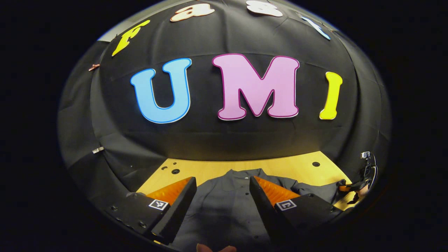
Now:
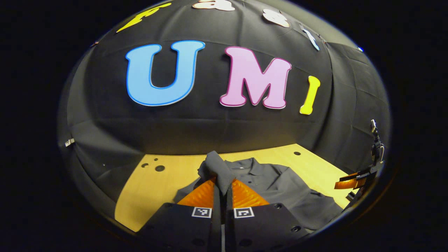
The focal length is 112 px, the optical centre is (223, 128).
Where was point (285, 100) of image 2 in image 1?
[297, 106]
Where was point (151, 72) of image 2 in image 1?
[153, 95]
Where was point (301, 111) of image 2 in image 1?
[321, 116]
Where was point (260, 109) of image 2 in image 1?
[265, 119]
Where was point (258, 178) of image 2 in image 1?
hidden
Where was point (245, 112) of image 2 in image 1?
[248, 124]
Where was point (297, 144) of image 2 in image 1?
[320, 152]
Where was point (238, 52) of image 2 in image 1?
[227, 61]
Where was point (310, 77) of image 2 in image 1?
[327, 73]
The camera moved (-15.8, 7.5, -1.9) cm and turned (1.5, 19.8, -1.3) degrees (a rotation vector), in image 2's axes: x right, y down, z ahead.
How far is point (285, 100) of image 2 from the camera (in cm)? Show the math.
Same point in image 1: (297, 106)
Lens distortion: too large to triangulate
Depth by eye ~ 51.2 cm
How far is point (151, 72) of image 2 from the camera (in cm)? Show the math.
Same point in image 1: (153, 95)
Lens distortion: too large to triangulate
Depth by eye ~ 31.0 cm
